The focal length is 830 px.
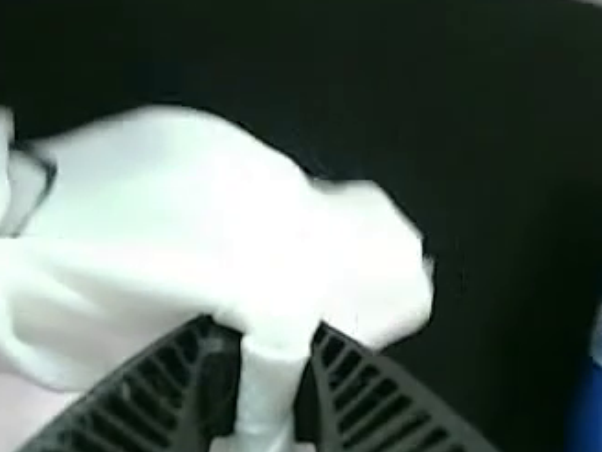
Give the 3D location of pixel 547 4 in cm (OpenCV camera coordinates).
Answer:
(11.4, -10.2, 38.5)

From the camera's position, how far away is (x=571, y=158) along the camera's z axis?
36.2 centimetres

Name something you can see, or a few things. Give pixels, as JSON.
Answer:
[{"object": "white shirt", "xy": [171, 228]}]

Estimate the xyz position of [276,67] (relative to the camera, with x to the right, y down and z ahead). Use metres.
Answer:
(-0.011, -0.070, 0.366)

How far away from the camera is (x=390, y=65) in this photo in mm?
370

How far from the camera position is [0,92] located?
1.165 ft

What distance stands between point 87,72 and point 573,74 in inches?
8.50

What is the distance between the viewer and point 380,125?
0.362 m

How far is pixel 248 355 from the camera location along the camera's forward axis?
0.426 ft

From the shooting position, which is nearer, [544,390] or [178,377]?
[178,377]

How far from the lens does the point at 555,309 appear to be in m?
0.341

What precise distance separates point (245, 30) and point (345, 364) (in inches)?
10.75

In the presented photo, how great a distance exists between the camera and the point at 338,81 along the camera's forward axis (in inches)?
14.42

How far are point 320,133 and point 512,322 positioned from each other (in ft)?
0.367

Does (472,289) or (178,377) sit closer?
(178,377)

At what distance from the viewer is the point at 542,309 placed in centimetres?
34.1

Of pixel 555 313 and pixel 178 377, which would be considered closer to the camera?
pixel 178 377

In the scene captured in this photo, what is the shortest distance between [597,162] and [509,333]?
87 mm
